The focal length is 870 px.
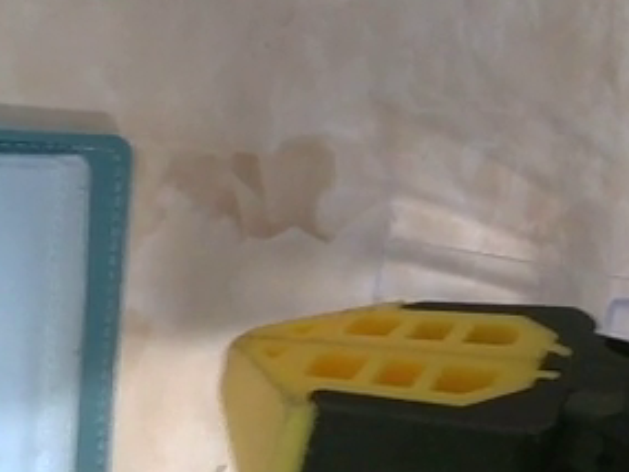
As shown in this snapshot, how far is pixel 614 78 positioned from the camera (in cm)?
38.2

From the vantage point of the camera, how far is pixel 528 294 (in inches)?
13.58

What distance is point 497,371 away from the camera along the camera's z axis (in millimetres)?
146

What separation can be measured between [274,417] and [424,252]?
139 mm

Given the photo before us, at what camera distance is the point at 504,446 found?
0.13 metres

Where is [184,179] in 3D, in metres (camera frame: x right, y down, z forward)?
(-0.029, -0.012, 0.191)

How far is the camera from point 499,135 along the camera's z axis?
1.001 ft

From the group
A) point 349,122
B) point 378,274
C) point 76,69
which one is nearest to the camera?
point 76,69

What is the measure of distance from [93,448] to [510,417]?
0.09 metres

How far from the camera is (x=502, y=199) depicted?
0.31 metres

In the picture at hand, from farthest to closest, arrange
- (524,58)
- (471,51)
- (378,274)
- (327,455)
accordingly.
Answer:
(524,58)
(471,51)
(378,274)
(327,455)

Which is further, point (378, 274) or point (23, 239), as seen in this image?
point (378, 274)

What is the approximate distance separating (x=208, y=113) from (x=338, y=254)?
0.06 m

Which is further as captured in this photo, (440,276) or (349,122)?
(440,276)

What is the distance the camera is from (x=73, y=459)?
0.576ft

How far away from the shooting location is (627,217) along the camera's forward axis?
42.0 centimetres

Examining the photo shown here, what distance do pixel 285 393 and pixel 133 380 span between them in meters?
0.05

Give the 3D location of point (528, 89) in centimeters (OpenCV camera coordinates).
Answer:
(7.7, -5.3, 31.9)

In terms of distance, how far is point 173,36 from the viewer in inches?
7.18

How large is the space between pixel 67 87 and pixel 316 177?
82 millimetres

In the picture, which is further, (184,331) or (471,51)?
(471,51)

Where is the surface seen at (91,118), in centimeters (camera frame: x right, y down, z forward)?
(-4.4, -2.3, 16.9)

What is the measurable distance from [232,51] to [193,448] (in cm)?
9.4
